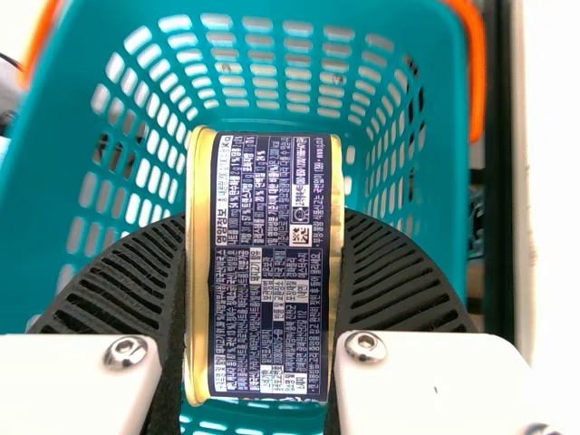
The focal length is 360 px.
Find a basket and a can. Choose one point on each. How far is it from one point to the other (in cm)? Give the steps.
Basket: at (131, 72), depth ≈ 28.9 cm
Can: at (265, 199), depth ≈ 10.6 cm
Offset in the image plane ≈ 16.5 cm
Depth offset = 28.9 - 10.6 = 18.3 cm
Total distance = √(offset in the image plane² + depth offset²) = √(16.5² + 18.3²) = 24.6 cm
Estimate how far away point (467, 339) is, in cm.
6.9
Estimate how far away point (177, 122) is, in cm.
36.7
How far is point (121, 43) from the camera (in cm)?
27.2
